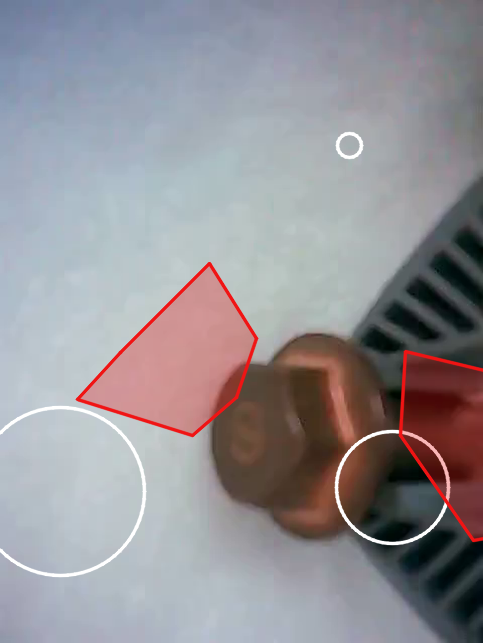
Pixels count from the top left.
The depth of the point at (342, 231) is 11.2 centimeters.
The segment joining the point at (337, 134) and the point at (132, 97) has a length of 6.6 centimeters.
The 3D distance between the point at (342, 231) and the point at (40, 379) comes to 12.0 centimeters.
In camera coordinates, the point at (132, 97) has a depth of 13.7 centimeters.
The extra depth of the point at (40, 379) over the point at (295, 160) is 5.0 centimeters.
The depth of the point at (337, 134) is 11.0 centimeters.
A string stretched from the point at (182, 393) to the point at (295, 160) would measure 7.4 centimeters.
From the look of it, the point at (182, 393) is 13.8 centimeters from the camera.
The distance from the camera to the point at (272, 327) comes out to 12.3 centimeters.
